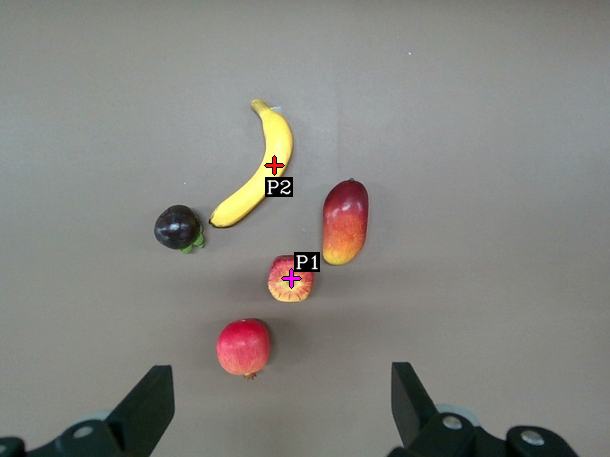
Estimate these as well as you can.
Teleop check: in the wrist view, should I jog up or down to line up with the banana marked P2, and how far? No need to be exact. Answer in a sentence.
Go 12 centimetres up.
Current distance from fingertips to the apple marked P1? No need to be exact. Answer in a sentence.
I estimate 34 centimetres.
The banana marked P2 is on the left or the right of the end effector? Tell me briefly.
The banana marked P2? left.
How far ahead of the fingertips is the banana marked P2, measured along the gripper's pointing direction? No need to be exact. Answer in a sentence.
That'd be 36 centimetres.
